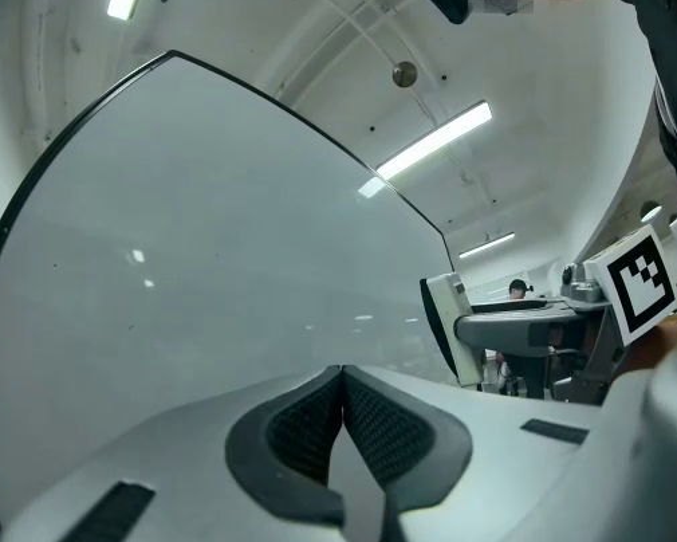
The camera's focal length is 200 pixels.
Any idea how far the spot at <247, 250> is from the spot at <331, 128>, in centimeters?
267.2 centimeters

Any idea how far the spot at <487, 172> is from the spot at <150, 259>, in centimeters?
409.4 centimeters

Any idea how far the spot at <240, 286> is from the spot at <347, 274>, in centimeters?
19.9 centimeters

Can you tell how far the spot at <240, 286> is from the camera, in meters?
0.228 meters

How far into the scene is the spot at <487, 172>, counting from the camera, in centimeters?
276.5 centimeters

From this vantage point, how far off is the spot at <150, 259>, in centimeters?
16.4 centimeters

